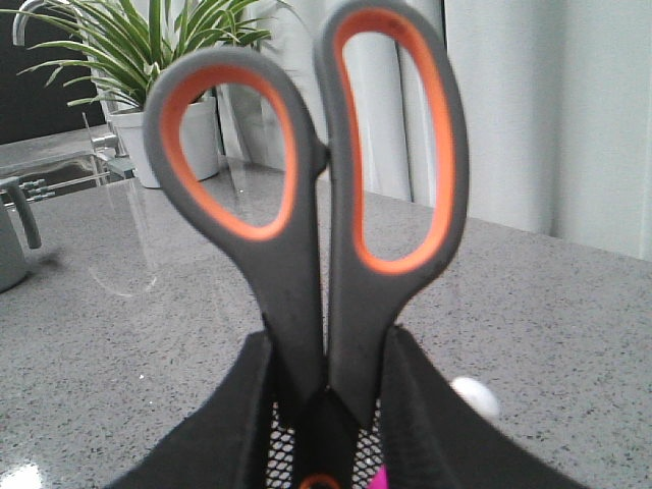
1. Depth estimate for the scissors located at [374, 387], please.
10.5 cm
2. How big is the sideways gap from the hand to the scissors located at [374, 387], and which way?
0.8 cm to the right
